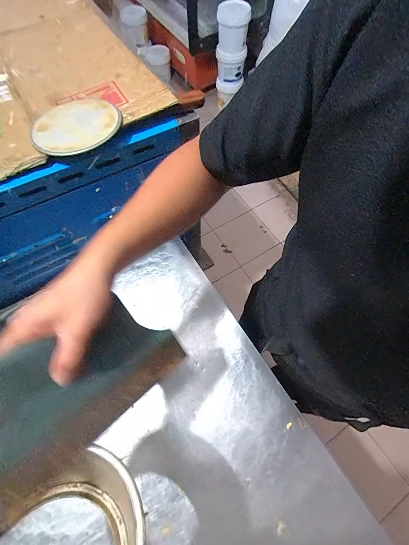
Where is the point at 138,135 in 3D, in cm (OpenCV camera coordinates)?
(-10.6, -22.2, 40.0)

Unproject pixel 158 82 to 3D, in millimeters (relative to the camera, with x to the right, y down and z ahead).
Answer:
(-76, -318, 415)

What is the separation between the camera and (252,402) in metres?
0.44

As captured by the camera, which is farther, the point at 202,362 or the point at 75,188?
the point at 202,362

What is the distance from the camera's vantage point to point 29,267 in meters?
0.48

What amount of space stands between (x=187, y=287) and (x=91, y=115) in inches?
13.35

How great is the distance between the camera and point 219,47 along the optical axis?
1851 millimetres

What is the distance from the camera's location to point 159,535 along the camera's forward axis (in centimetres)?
36.1

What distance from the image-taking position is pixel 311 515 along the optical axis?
0.37 m

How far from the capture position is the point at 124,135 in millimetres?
384

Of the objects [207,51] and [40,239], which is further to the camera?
[207,51]

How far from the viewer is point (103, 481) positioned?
0.897 feet

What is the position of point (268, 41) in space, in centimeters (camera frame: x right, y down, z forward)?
(42.3, -153.8, 165.2)

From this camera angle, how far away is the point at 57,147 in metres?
0.35

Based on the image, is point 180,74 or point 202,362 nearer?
point 202,362

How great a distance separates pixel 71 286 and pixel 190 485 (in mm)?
373

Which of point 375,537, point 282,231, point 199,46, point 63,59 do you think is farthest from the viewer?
point 199,46

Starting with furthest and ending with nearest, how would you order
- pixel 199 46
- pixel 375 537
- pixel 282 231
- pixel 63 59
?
1. pixel 199 46
2. pixel 282 231
3. pixel 63 59
4. pixel 375 537

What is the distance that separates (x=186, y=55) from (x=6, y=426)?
8.369 ft

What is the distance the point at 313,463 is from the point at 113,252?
0.44m

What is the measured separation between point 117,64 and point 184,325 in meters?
0.49

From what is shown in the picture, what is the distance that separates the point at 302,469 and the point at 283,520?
7.3 cm

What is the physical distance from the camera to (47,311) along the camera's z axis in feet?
0.70
